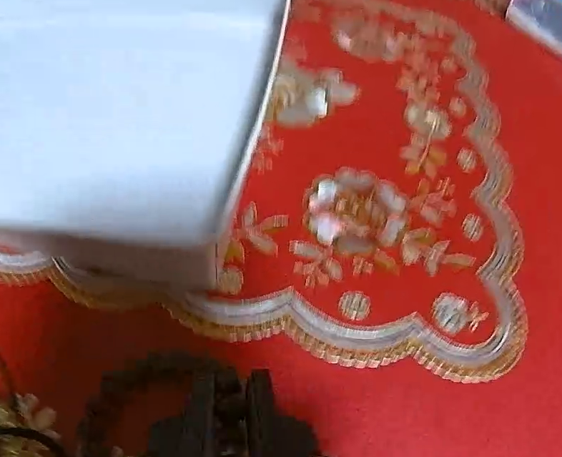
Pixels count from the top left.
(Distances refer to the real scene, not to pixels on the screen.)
straight-line distance pixel (319,293) to pixel (140,197):
9.0 centimeters.
farther from camera (pixel (115,16) vs pixel (227,331)):
Pixel (115,16).
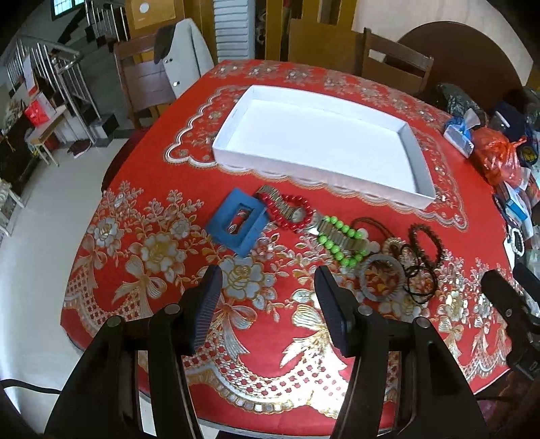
straight-line distance pixel (132,232) to pixel (200,179):
12.0 centimeters.
farther from camera (pixel (200,179) vs pixel (132,232)):
Pixel (200,179).
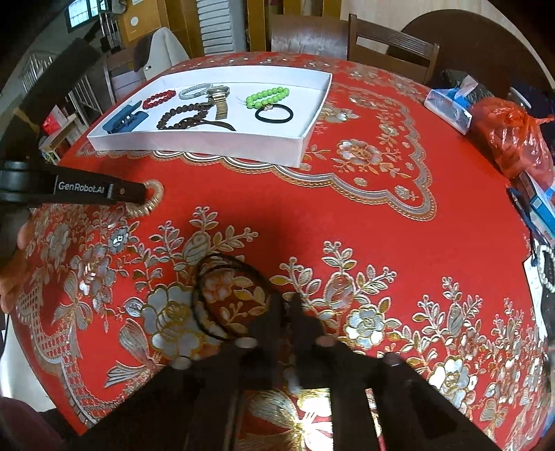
straight-line distance pixel (284,369) to pixel (267,386):
4.9 centimeters.
farther from camera (pixel (216,75) vs pixel (267,386)):
Pixel (216,75).
